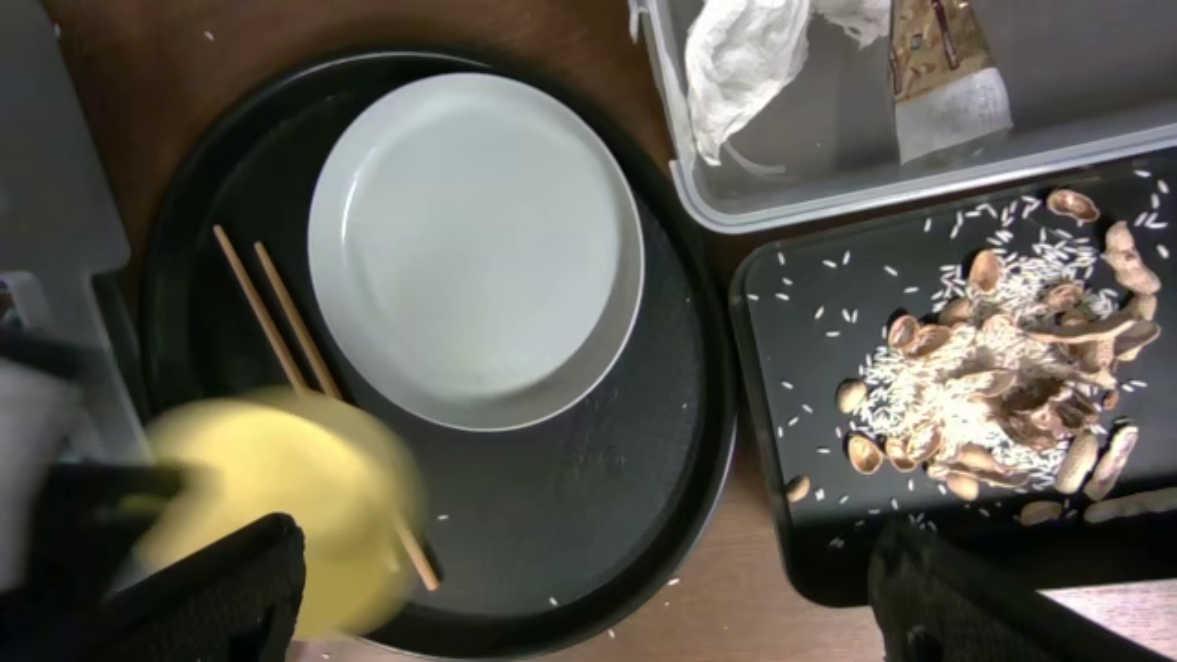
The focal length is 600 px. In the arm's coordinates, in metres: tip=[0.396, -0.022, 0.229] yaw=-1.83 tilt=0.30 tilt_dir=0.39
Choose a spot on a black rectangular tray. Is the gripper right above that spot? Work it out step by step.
Black rectangular tray: at (810, 554)
Where the gripper would land: (666, 315)
Error right in the picture ≈ 0.083 m
Error up in the picture ≈ -0.131 m
Picture right, in the arm's axes = (cos(yaw), sin(yaw)) = (cos(-1.83), sin(-1.83)) = (-0.256, -0.967)
Picture up, in the arm's axes = (-sin(yaw), cos(yaw)) = (0.967, -0.256)
Move = error right × picture right + error up × picture up = 0.083 × (-0.256, -0.967) + (-0.131) × (0.967, -0.256) = (-0.148, -0.047) m
Goal = tip + move = (0.396, -0.022) + (-0.148, -0.047) = (0.248, -0.069) m
Length of the move = √((-0.148)² + (-0.047)²) = 0.155 m
Lined up (within 0.02 m)? 0.155 ≥ 0.02, so no
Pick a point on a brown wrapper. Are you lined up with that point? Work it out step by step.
Brown wrapper: at (948, 65)
Where the gripper would land: (666, 315)
Error right in the picture ≈ 0.099 m
Error up in the picture ≈ 0.105 m
Picture right, in the arm's axes = (cos(yaw), sin(yaw)) = (cos(-1.83), sin(-1.83)) = (-0.256, -0.967)
Picture up, in the arm's axes = (-sin(yaw), cos(yaw)) = (0.967, -0.256)
Move = error right × picture right + error up × picture up = 0.099 × (-0.256, -0.967) + 0.105 × (0.967, -0.256) = (0.076, -0.123) m
Goal = tip + move = (0.396, -0.022) + (0.076, -0.123) = (0.472, -0.145) m
Length of the move = √(0.076² + (-0.123)²) = 0.145 m
Lined up (within 0.02 m)? 0.145 ≥ 0.02, so no
